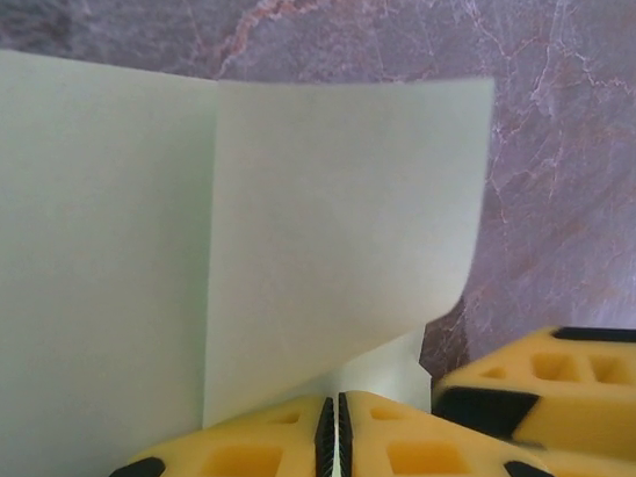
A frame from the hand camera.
Query: Looking at this photo, is pixel (597, 225) or pixel (506, 319) farther from where the picture was taken?
A) pixel (597, 225)
B) pixel (506, 319)
Result: A
Query: Looking at this photo, is pixel (615, 291) or pixel (584, 161) farther from where the picture was taken?
A) pixel (584, 161)
B) pixel (615, 291)
Result: B
Query: Looking at this photo, is pixel (457, 16) or pixel (535, 469) farther from where the picture was taken?
A) pixel (457, 16)
B) pixel (535, 469)
Result: A
Query: So how far is pixel (615, 291) from pixel (506, 319)?
A) 9.4 cm
B) 3.5 cm
C) 2.1 cm
D) 5.7 cm
Result: A
Query: Depth of pixel (185, 311) from the viewer?
A) 3.3 cm
B) 13.7 cm
C) 6.7 cm
Result: C
Query: Distance of pixel (597, 225) relative to pixel (535, 469)?
A) 12.7 cm
B) 25.1 cm
C) 6.4 cm
Result: A
